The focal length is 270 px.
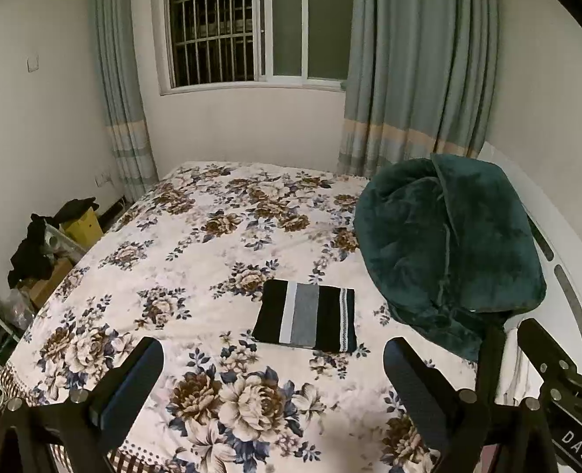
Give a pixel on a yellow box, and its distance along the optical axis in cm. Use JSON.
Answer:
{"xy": [68, 228], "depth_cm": 145.3}

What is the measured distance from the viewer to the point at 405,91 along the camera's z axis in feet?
4.171

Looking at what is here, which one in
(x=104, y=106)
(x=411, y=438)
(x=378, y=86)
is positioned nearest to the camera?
(x=411, y=438)

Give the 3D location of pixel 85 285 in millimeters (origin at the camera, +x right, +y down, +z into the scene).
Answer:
(-831, 181, 849)

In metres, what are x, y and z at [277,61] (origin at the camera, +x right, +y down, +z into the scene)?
(-0.063, -1.171, 1.528)

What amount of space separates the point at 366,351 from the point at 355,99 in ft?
4.252

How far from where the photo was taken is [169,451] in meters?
0.451

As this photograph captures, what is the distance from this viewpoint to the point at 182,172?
1587 mm

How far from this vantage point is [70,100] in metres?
1.374

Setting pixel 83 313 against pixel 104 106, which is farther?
pixel 104 106

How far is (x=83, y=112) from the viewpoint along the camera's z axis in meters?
1.545

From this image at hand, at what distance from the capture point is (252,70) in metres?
1.648

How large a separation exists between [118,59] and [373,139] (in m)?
1.891

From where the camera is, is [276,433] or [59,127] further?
[59,127]

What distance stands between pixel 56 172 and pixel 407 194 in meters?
2.290

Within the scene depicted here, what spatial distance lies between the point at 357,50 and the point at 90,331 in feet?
5.809

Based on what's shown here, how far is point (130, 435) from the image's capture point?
0.458 m

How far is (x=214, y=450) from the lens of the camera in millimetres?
476

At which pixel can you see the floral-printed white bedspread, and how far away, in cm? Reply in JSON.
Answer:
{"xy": [165, 226], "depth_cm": 115.1}
